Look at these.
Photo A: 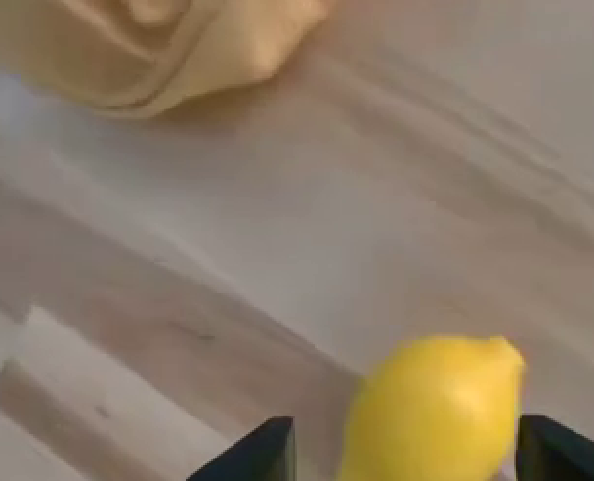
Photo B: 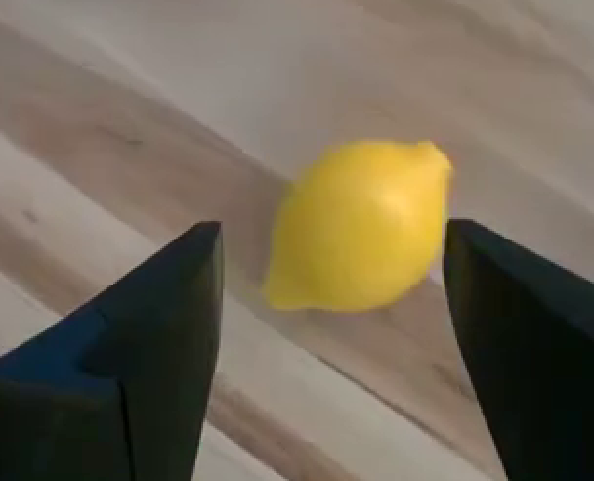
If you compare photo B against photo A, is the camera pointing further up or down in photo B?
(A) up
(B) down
B
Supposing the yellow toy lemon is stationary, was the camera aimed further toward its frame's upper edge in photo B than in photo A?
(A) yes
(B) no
B
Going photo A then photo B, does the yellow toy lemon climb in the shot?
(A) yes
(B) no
A
